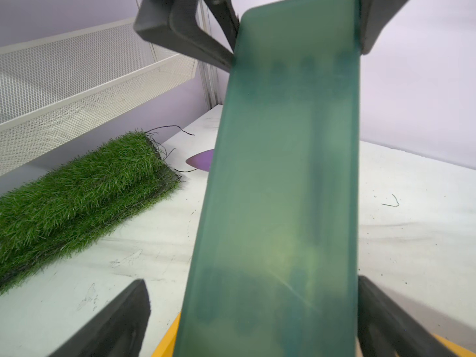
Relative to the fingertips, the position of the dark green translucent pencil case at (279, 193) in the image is higher.
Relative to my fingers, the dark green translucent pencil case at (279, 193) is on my right.
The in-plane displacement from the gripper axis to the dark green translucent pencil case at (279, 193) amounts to 0.5 inches to the right and 1.4 inches up.
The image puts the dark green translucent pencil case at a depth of 3.7 inches.
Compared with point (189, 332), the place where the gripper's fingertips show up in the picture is higher.
